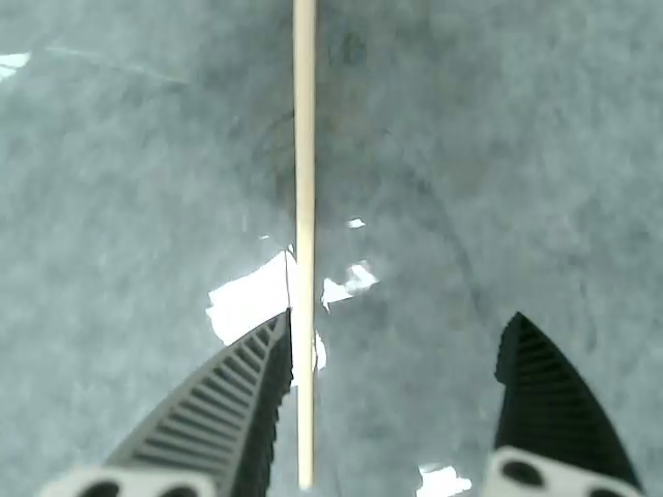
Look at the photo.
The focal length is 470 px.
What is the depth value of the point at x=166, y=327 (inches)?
It's 7 inches away.

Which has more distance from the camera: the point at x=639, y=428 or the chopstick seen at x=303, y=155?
Looks like the point at x=639, y=428.

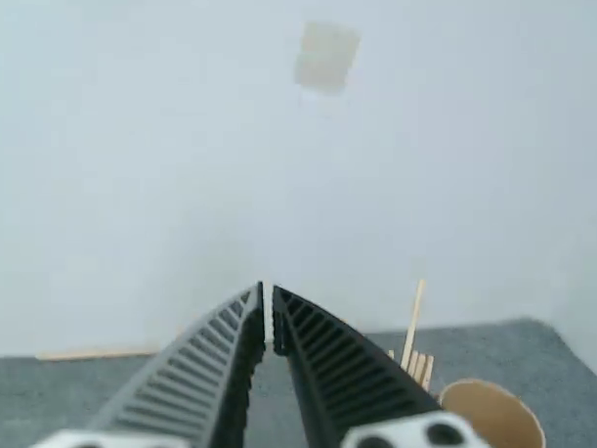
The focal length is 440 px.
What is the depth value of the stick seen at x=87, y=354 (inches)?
It's 20 inches away.

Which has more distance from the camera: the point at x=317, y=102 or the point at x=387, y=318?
Looks like the point at x=387, y=318.

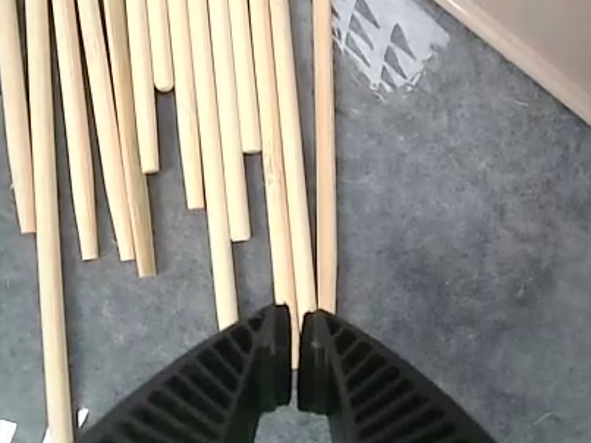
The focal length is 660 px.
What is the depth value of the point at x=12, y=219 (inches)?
It's 7 inches away.

